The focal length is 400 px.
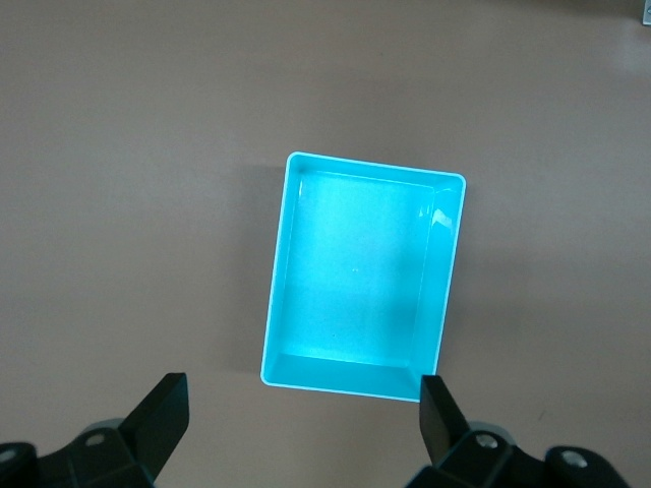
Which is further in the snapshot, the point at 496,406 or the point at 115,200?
the point at 496,406

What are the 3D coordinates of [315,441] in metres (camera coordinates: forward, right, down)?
(0.660, -0.022, 0.326)

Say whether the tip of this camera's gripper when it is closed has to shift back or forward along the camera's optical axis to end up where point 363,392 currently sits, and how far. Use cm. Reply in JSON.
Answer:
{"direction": "forward", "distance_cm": 39.2}

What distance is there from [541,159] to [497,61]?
0.557 feet

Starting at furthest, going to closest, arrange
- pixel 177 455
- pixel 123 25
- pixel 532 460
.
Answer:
pixel 177 455 → pixel 123 25 → pixel 532 460

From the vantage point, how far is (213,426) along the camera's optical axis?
65.2 centimetres

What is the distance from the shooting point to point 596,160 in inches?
24.97

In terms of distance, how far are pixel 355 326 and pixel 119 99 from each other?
1.686ft

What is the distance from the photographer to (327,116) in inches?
24.21

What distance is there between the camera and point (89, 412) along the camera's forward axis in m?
0.643

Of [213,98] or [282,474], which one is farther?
[282,474]

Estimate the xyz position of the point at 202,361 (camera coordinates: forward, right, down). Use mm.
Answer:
(642, -206, 185)

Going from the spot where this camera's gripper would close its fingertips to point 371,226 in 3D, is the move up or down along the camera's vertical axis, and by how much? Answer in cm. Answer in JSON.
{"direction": "up", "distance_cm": 9.8}

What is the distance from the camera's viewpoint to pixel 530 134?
2.059 feet

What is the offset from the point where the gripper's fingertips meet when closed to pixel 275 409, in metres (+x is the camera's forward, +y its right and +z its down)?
(0.489, -0.079, 0.205)

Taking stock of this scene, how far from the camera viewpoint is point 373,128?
619 mm

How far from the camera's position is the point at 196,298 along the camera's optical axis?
63.3 cm

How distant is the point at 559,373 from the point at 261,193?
22.91 inches

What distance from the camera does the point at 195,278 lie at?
630mm

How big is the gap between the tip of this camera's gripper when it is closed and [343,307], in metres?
0.480

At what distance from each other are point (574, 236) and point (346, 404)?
0.467 metres

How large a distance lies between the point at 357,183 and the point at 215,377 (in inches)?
15.43

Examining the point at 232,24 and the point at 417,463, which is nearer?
the point at 232,24

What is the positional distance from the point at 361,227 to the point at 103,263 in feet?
1.363

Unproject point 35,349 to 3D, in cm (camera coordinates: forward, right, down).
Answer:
(63.1, -47.4, 16.3)

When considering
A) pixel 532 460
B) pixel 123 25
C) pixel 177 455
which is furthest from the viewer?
pixel 177 455

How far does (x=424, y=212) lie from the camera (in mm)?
632
